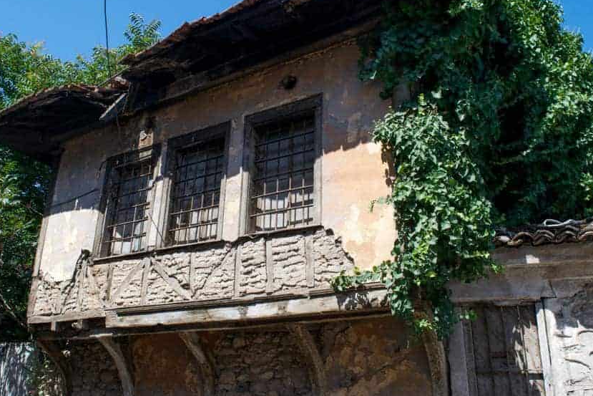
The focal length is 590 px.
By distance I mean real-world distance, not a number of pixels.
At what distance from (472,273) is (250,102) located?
395cm

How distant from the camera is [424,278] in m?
5.91

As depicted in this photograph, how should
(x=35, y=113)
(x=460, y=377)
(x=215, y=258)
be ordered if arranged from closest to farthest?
1. (x=460, y=377)
2. (x=215, y=258)
3. (x=35, y=113)

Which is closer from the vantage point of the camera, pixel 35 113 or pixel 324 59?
pixel 324 59

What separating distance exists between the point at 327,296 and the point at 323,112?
2.37m

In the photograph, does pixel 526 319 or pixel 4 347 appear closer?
pixel 526 319

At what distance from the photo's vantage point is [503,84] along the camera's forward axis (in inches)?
291

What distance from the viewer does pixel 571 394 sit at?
229 inches

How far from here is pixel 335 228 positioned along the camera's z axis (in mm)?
6870

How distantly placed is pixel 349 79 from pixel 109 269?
14.4 feet

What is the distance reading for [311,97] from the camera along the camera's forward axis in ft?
25.2

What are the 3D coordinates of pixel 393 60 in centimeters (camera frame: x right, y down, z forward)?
(115, -164, 702)

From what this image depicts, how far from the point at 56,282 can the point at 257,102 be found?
14.3 ft

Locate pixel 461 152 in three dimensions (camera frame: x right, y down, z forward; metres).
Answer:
(1.77, -0.49, 6.38)

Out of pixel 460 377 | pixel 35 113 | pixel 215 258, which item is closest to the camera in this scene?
pixel 460 377

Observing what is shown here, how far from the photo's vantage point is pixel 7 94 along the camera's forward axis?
13719 millimetres

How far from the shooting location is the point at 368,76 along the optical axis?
23.2ft

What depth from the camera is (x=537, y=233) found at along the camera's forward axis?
5.86 metres

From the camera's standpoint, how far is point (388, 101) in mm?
7030

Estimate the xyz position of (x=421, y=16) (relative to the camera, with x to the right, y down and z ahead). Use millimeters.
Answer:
(1485, -2148, 6993)

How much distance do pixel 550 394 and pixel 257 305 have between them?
3248 mm

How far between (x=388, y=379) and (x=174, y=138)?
15.6 ft

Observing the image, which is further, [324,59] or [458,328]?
[324,59]
